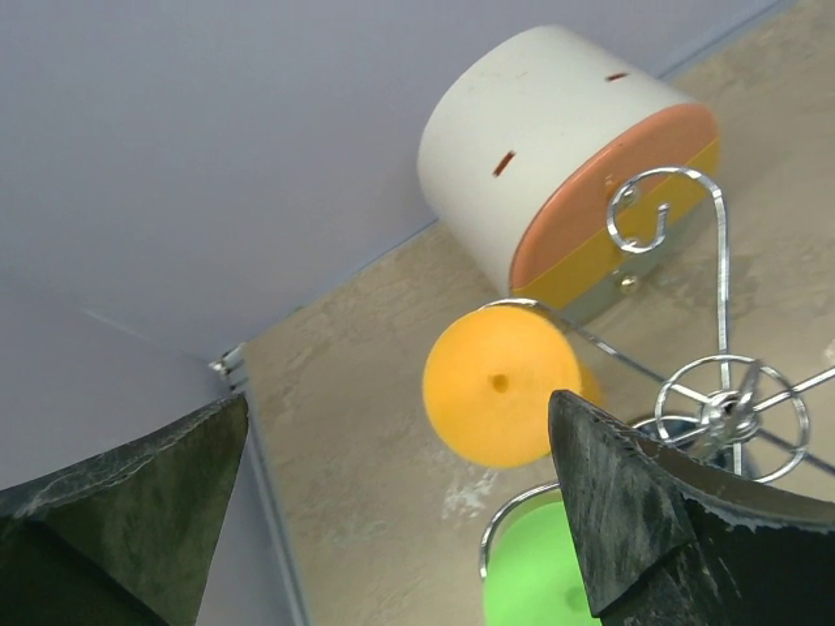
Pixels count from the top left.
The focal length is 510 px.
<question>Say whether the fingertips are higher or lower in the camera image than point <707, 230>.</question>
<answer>Lower.</answer>
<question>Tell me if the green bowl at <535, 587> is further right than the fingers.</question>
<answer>Yep.</answer>
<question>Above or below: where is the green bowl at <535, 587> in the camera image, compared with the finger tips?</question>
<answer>Below.</answer>
